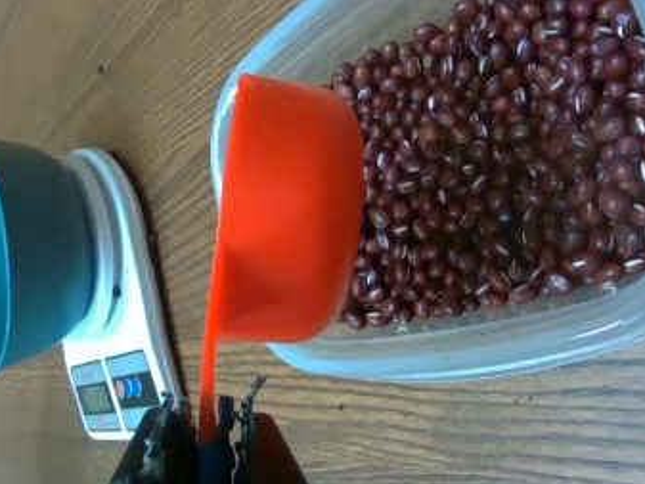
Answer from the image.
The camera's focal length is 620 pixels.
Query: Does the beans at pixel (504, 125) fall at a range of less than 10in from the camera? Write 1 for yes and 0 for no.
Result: 1
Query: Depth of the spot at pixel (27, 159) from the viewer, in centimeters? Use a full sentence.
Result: Along the camera's viewing axis, the spot at pixel (27, 159) is 37.7cm out.
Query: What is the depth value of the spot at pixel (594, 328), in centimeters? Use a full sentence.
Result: The depth of the spot at pixel (594, 328) is 14.4cm.
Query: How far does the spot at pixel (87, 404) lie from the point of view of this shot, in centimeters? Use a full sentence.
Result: From where the picture was taken, the spot at pixel (87, 404) is about 48.6cm away.
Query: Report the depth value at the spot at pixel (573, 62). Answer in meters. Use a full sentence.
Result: The spot at pixel (573, 62) sits 0.176m from the camera.
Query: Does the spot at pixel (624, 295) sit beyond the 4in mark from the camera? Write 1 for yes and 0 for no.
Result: 1
